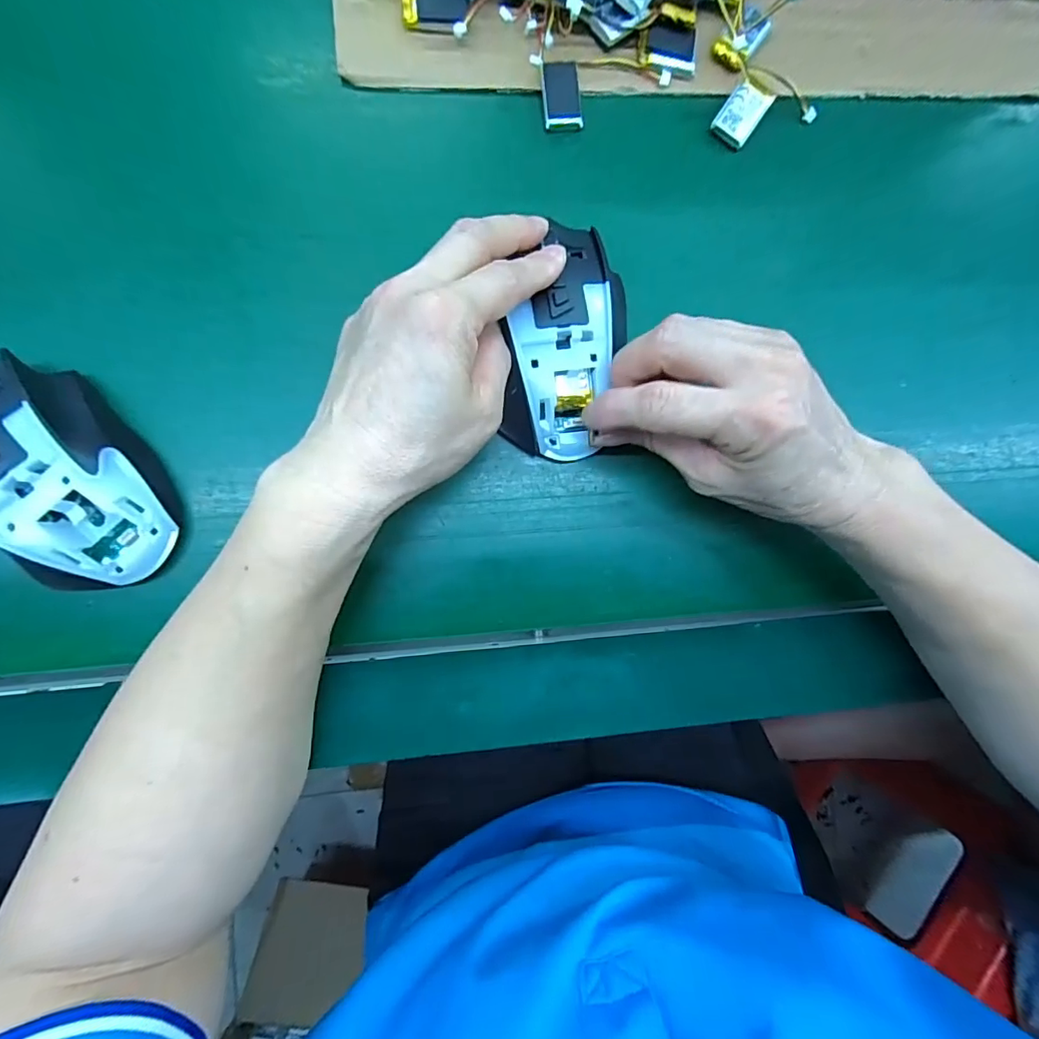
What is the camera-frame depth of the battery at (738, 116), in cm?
27.3
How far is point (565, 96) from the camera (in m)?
0.262
